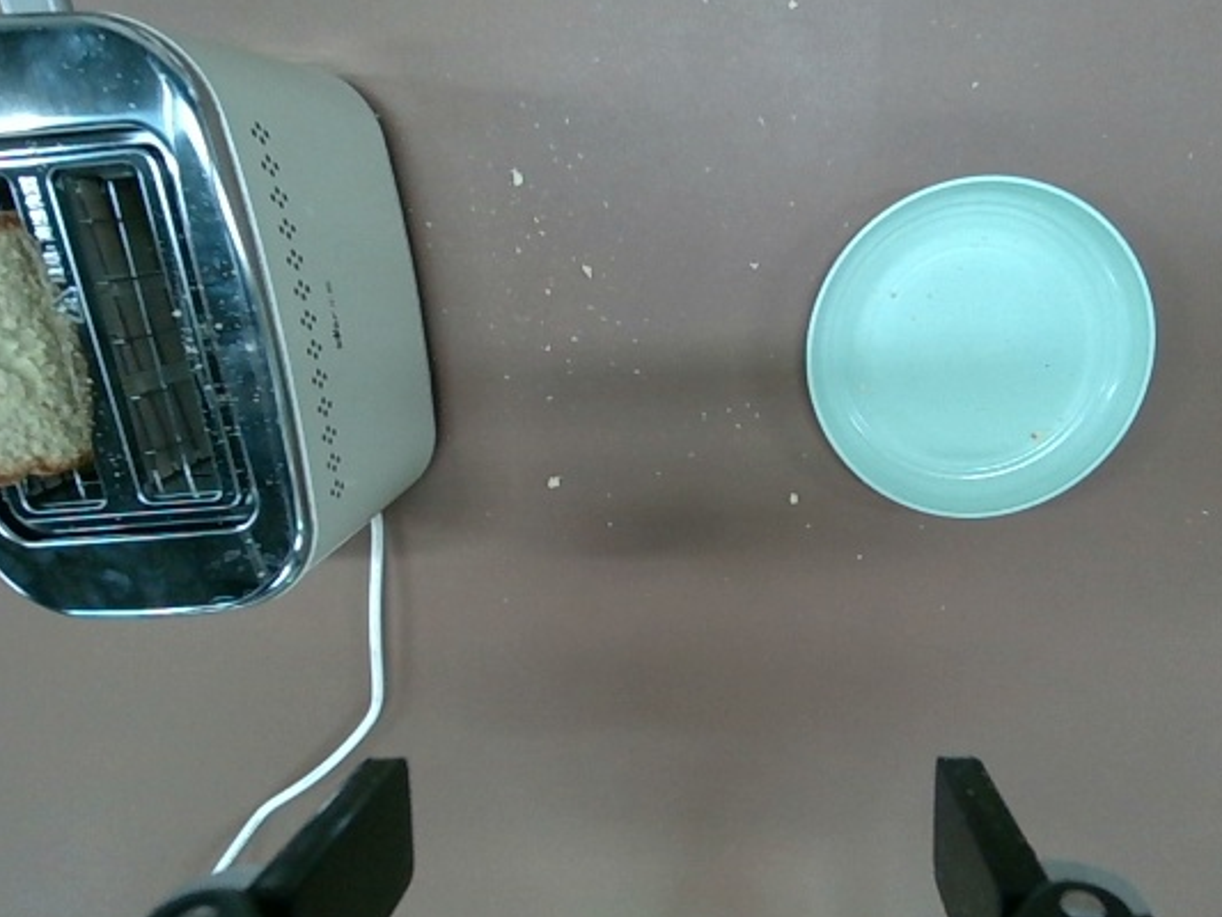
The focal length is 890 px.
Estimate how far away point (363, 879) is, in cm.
13.1
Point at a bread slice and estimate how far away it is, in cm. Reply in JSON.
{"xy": [40, 367], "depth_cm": 36.6}
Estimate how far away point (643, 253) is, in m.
0.520
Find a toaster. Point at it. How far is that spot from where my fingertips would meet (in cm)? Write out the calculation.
Where the fingertips would meet: at (676, 776), depth ≈ 16.4 cm
Toaster: at (202, 189), depth ≈ 34.0 cm
Ahead = object depth − fingertip depth = 34.0 − 16.4 = 17.6 cm
Right of the fingertips ≈ -19.4 cm
Down from the fingertips ≈ -15.9 cm
Total distance = √(ahead² + right² + down²) = √(17.6² + (-19.4)² + (-15.9)²) = 30.6 cm
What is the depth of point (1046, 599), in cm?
57.2
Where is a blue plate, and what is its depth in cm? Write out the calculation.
Location: (982, 345)
Edge pixels: (855, 472), (1106, 220)
Span in the image = √((1106 − 855)² + (472 − 220)²) = 356 px
True span ≈ 19.8 cm
Depth = focal length × true span ÷ span in the image = 890 × 19.8 ÷ 356 = 49.5 cm
